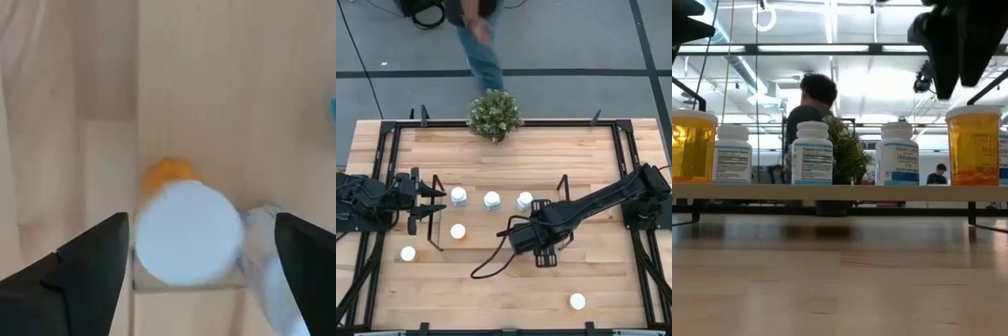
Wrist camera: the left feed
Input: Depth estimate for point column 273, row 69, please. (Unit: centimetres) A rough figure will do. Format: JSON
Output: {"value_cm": 18}
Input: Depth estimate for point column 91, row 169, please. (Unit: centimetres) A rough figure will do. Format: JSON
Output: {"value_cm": 22}
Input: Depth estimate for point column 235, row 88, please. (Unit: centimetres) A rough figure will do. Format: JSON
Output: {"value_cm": 18}
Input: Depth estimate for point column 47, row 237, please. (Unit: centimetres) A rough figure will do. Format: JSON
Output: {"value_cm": 23}
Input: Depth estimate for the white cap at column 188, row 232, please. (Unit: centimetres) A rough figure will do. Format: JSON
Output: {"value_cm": 12}
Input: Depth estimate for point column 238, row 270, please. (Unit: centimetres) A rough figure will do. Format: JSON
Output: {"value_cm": 21}
